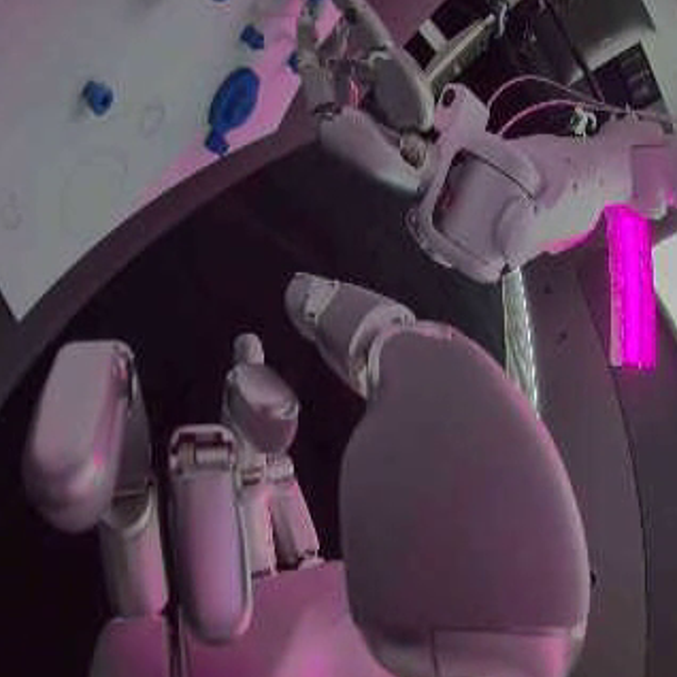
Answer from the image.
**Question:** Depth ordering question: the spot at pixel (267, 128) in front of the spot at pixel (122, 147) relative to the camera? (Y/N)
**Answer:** N.

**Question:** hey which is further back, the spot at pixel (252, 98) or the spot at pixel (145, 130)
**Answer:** spot at pixel (252, 98)

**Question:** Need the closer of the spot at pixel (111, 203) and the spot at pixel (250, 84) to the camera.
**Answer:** spot at pixel (111, 203)

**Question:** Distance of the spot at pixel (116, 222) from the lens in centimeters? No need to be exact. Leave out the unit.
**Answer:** 22

